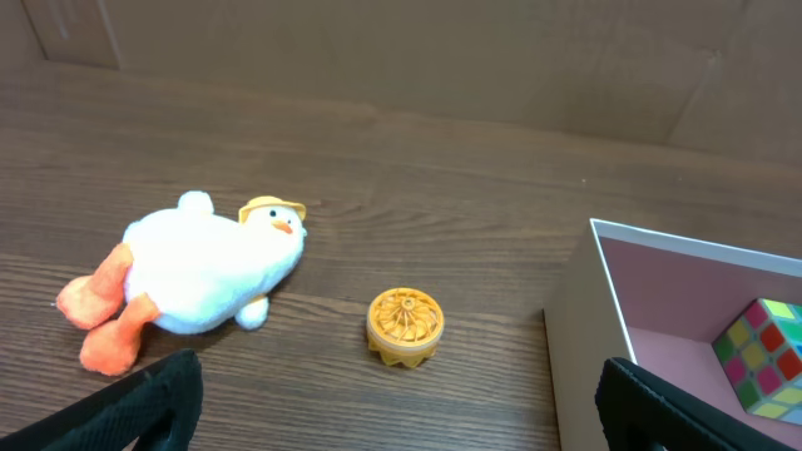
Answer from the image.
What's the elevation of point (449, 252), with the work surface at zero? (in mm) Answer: 0 millimetres.
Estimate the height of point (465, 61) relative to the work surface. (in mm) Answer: 82 millimetres.
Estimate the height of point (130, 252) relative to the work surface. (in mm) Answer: 67 millimetres.
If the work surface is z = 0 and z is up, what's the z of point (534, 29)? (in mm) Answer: 132 millimetres.
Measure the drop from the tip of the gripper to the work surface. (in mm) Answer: 155 millimetres.
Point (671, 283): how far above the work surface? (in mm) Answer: 54 millimetres.
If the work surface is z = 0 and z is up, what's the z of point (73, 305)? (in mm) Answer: 38 millimetres.
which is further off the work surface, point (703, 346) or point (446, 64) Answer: Point (446, 64).
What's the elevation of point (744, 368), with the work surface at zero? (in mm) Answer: 19 millimetres.
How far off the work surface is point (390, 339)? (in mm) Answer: 24 millimetres.
